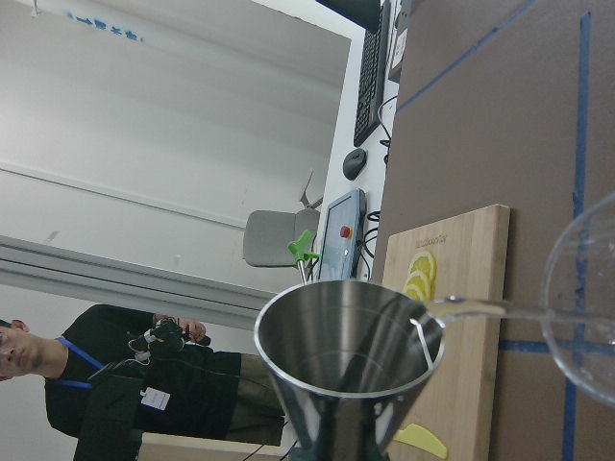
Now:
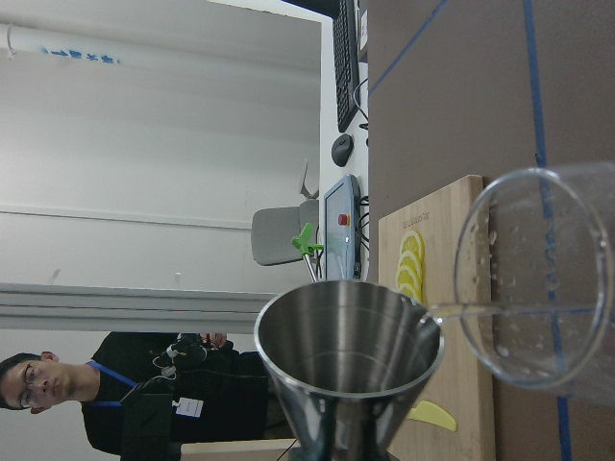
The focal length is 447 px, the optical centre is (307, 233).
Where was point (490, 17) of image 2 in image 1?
[542, 53]
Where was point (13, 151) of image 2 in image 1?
[20, 109]
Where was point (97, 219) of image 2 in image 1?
[92, 192]
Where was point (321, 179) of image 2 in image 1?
[327, 189]
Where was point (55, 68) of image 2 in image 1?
[76, 35]
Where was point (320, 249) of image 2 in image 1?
[315, 258]
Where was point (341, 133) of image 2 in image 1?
[356, 147]
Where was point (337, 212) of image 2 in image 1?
[340, 224]
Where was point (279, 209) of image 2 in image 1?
[276, 213]
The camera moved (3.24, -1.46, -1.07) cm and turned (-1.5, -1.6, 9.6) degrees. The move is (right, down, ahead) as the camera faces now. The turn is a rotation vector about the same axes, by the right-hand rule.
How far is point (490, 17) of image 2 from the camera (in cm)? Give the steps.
Match in image 1: (542, 53)
Lens distortion: small
Without the rotation = (542, 53) rotated by (1.5, 1.6, -9.6) degrees = (526, -2)
Shift in x = 526 - 490 = 36 px
Pixels from centre = 526 - 307 = 219 px
Depth = (focal length * move right - pixels from centre * move ahead) / shift = (447 * 3.24 - 219 * (-1.07)) / 36 = (1448.28 - (-234.33)) / 36 = 1682.61 / 36 = 46.7 cm
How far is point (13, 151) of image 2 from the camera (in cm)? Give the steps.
Match in image 1: (20, 109)
Lens distortion: small
Without the rotation = (20, 109) rotated by (1.5, 1.6, -9.6) degrees = (18, 147)
Shift in x = 18 - 13 = 5 px, too small to triangulate
Depth by eye ~ 244.3 cm
